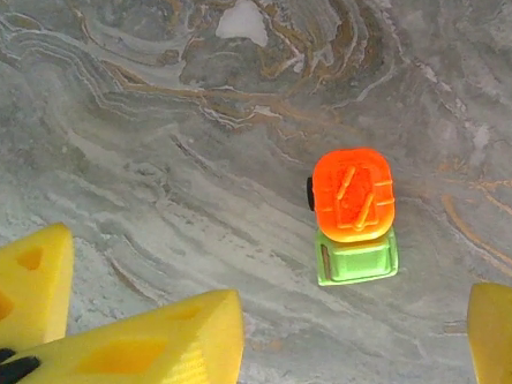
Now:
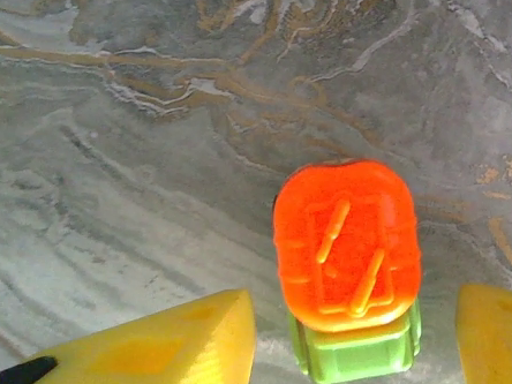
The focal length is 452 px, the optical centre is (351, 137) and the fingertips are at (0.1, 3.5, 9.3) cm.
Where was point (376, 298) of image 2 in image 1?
[369, 220]
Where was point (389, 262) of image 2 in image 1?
[376, 200]
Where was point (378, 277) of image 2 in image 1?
[370, 208]
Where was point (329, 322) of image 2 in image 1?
[343, 234]
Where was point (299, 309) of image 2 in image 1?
[326, 227]
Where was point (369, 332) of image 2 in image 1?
[365, 244]
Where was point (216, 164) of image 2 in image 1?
[269, 159]
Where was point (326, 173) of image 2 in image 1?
[343, 153]
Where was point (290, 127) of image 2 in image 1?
[316, 136]
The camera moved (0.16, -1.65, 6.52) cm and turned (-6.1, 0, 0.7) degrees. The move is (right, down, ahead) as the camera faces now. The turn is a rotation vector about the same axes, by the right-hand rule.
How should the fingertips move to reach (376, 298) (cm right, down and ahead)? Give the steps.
Same point in image 1: (369, 220)
Lens distortion: small
With the camera's turn undone = (369, 220) rotated by (6.1, 0, -0.7) degrees = (369, 171)
Disparity in y = 171 - 298 = -127 px
Pixels from centre = 171 - 137 = 34 px
Depth = (focal length * move down - pixels from centre * move ahead) / disparity = (452 * (-1.65) - 34 * 6.52) / (-127) = (-745.8 - 221.68) / (-127) = -967.48 / (-127) = 7.6 cm
Right of the camera = (x - centre x) * depth / focal length = (376 - 351) * 7.6 / 452 = 0.4 cm
Down from the camera = (y - centre y) * depth / focal length = (298 - 137) * 7.6 / 452 = 2.7 cm
From the fingertips = (right, down, depth) - fingertips = (0.4, 2.7, 7.6) - (0.1, 3.5, 9.3) = (0.3, -0.8, -1.7) cm
If I closed now, would that point be between the fingertips? maybe
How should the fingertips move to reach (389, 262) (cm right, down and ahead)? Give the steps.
Same point in image 1: (376, 200)
Lens distortion: small
With the camera's turn undone = (376, 200) rotated by (6.1, 0, -0.7) degrees = (376, 151)
Disparity in y = 151 - 262 = -111 px
Pixels from centre = 151 - 137 = 14 px
Depth = (focal length * move down - pixels from centre * move ahead) / disparity = (452 * (-1.65) - 14 * 6.52) / (-111) = (-745.8 - 91.28) / (-111) = -837.08 / (-111) = 7.5 cm
Right of the camera = (x - centre x) * depth / focal length = (389 - 351) * 7.5 / 452 = 0.6 cm
Down from the camera = (y - centre y) * depth / focal length = (262 - 137) * 7.5 / 452 = 2.1 cm
From the fingertips = (right, down, depth) - fingertips = (0.6, 2.1, 7.5) - (0.1, 3.5, 9.3) = (0.5, -1.4, -1.8) cm
If I closed now, would that point be between the fingertips? no
